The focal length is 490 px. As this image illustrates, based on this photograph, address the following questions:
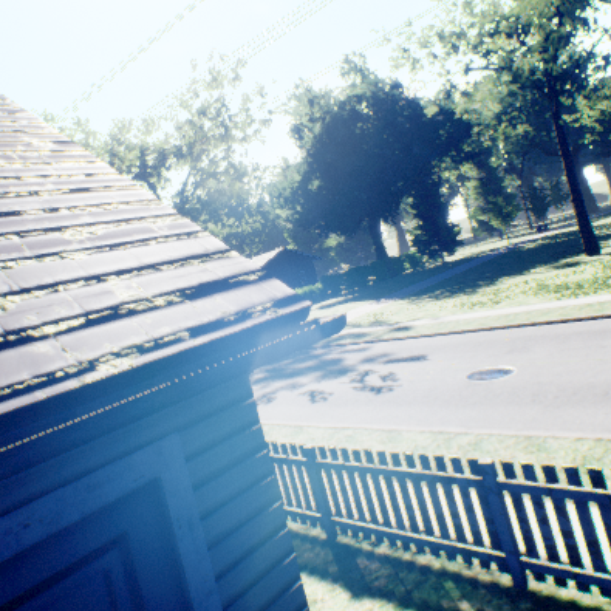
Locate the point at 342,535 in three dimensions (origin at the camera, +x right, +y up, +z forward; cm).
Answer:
(46, -312, 731)

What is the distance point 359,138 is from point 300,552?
5265 cm

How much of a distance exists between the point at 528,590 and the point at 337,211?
160 feet

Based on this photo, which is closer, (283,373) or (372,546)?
(372,546)

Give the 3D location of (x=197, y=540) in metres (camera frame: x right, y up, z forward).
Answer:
(-0.61, -1.27, 2.82)

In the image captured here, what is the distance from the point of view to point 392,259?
62159 millimetres

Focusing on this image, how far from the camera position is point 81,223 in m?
3.49

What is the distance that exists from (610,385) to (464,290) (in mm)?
21114

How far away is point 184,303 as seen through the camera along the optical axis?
297 cm

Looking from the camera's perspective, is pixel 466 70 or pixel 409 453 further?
pixel 466 70

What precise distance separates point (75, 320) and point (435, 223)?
2416 inches

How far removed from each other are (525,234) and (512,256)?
39573 millimetres

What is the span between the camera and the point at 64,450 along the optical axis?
1978 mm

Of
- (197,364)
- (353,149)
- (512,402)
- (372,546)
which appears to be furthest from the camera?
(353,149)

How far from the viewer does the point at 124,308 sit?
108 inches

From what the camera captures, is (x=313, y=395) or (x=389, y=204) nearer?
(x=313, y=395)

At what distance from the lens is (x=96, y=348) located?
2405 mm

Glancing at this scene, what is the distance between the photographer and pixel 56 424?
7.02 feet

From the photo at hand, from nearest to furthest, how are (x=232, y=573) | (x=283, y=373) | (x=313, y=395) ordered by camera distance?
(x=232, y=573), (x=313, y=395), (x=283, y=373)

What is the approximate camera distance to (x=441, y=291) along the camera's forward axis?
110 feet

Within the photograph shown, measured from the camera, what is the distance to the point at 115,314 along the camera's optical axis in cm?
268

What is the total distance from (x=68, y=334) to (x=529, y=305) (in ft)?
67.1

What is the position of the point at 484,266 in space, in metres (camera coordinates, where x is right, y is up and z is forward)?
(14.80, 3.53, 43.22)
